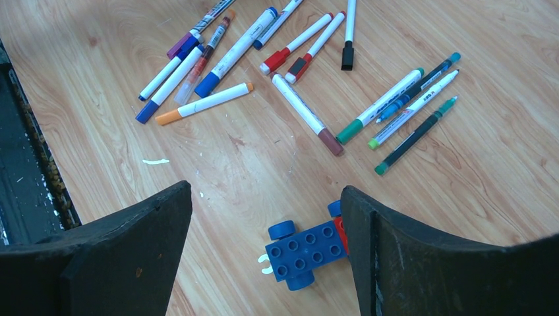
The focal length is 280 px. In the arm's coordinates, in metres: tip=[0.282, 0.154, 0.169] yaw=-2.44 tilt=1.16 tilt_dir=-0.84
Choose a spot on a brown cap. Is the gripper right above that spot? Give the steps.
Brown cap: pixel (327, 137)
Where the gripper would land: (285, 214)
Error right in the image ≈ 0.047 m
Error up in the image ≈ 0.078 m
Image right, in the arm's axes = (cos(yaw), sin(yaw)) = (cos(-2.44), sin(-2.44)) = (-0.764, -0.645)
Image up, in the arm's axes = (-sin(yaw), cos(yaw)) = (0.645, -0.764)
Move = error right * image right + error up * image up = 0.047 * (-0.764, -0.645) + 0.078 * (0.645, -0.764) = (0.014, -0.090) m
Goal = tip + move = (0.282, 0.154) + (0.014, -0.090) = (0.296, 0.064) m
Distance to move = sqrt(0.014^2 + (-0.090)^2) = 0.091 m
Lined up (within 0.02 m)? 0.091 >= 0.02, so no
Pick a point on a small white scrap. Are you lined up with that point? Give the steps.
Small white scrap: pixel (163, 160)
Where the gripper would land: (285, 214)
Error right in the image ≈ -0.143 m
Error up in the image ≈ 0.063 m
Image right, in the arm's axes = (cos(yaw), sin(yaw)) = (cos(-2.44), sin(-2.44)) = (-0.764, -0.645)
Image up, in the arm's axes = (-sin(yaw), cos(yaw)) = (0.645, -0.764)
Move = error right * image right + error up * image up = -0.143 * (-0.764, -0.645) + 0.063 * (0.645, -0.764) = (0.150, 0.044) m
Goal = tip + move = (0.282, 0.154) + (0.150, 0.044) = (0.432, 0.198) m
Distance to move = sqrt(0.150^2 + 0.044^2) = 0.156 m
Lined up (within 0.02 m)? 0.156 >= 0.02, so no
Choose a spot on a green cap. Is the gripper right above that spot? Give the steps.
Green cap: pixel (354, 128)
Where the gripper would land: (285, 214)
Error right in the image ≈ 0.076 m
Error up in the image ≈ 0.088 m
Image right, in the arm's axes = (cos(yaw), sin(yaw)) = (cos(-2.44), sin(-2.44)) = (-0.764, -0.645)
Image up, in the arm's axes = (-sin(yaw), cos(yaw)) = (0.645, -0.764)
Move = error right * image right + error up * image up = 0.076 * (-0.764, -0.645) + 0.088 * (0.645, -0.764) = (-0.001, -0.116) m
Goal = tip + move = (0.282, 0.154) + (-0.001, -0.116) = (0.281, 0.038) m
Distance to move = sqrt((-0.001)^2 + (-0.116)^2) = 0.116 m
Lined up (within 0.02 m)? 0.116 >= 0.02, so no
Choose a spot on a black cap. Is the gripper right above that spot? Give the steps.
Black cap: pixel (348, 49)
Where the gripper would land: (285, 214)
Error right in the image ≈ 0.076 m
Error up in the image ≈ 0.184 m
Image right, in the arm's axes = (cos(yaw), sin(yaw)) = (cos(-2.44), sin(-2.44)) = (-0.764, -0.645)
Image up, in the arm's axes = (-sin(yaw), cos(yaw)) = (0.645, -0.764)
Move = error right * image right + error up * image up = 0.076 * (-0.764, -0.645) + 0.184 * (0.645, -0.764) = (0.061, -0.190) m
Goal = tip + move = (0.282, 0.154) + (0.061, -0.190) = (0.343, -0.036) m
Distance to move = sqrt(0.061^2 + (-0.190)^2) = 0.200 m
Lined up (within 0.02 m)? 0.200 >= 0.02, so no
